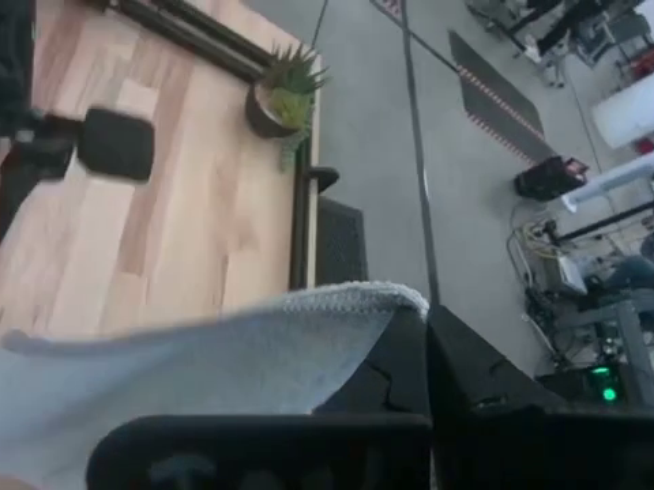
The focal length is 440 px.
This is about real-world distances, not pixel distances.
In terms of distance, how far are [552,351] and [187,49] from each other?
291.8cm

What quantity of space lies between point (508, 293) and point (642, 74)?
4.180 meters

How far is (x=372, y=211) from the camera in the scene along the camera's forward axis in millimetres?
2204

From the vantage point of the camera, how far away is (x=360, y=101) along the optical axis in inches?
99.68

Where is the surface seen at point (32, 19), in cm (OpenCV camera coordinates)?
(-15.1, -11.6, 24.2)

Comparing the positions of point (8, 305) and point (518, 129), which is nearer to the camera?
point (8, 305)

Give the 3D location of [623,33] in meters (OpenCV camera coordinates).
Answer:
(3.420, -2.455, 4.744)

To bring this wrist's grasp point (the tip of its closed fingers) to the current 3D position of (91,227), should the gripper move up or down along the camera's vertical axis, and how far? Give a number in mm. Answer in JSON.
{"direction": "up", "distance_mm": 38}

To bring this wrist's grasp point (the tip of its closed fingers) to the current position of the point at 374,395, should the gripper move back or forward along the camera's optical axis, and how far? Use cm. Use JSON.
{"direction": "back", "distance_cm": 4.5}

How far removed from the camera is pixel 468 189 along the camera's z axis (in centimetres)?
293.3

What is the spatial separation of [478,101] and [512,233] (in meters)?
1.244

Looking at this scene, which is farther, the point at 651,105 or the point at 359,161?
the point at 651,105

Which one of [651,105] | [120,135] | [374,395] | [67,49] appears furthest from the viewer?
[651,105]

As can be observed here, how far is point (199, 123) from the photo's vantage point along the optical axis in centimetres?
66.0

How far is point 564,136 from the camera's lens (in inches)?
177.71

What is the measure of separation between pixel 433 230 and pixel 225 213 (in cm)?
200.7

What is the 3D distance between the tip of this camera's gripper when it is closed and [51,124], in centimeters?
25.4

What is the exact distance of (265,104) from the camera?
0.673 m

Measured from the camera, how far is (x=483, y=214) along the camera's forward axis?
294.9cm

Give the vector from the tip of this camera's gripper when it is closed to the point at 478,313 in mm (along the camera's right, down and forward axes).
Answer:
(853, 376, 2349)

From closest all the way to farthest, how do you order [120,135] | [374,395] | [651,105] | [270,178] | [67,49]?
1. [374,395]
2. [120,135]
3. [67,49]
4. [270,178]
5. [651,105]

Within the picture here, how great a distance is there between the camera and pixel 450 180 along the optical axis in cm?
283.6

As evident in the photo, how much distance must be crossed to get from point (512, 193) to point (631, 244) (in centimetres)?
98.7

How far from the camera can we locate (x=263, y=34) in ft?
2.672

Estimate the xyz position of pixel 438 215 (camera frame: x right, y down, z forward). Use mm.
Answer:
(666, -175, 2584)

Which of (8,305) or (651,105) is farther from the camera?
(651,105)

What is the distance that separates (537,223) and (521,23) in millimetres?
2732
